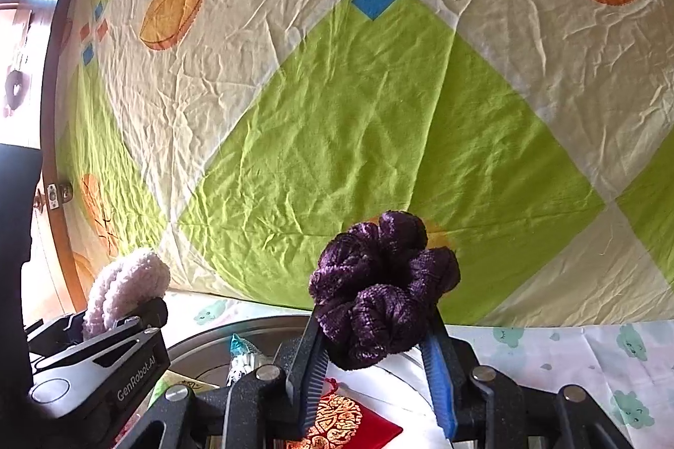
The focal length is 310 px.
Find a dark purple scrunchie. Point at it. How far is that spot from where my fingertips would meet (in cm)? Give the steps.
Where the fingertips would meet: at (375, 319), depth ≈ 12.9 cm
Dark purple scrunchie: at (376, 288), depth ≈ 10.4 cm
Forward = object depth - fingertip depth = 10.4 - 12.9 = -2.5 cm
Right of the fingertips ≈ 0.0 cm
Down from the fingertips ≈ -1.8 cm
Straight-line distance = √(forward² + right² + down²) = √((-2.5)² + 0.0² + (-1.8)²) = 3.1 cm
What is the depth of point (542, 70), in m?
0.240
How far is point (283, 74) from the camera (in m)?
0.290
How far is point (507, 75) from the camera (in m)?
0.250
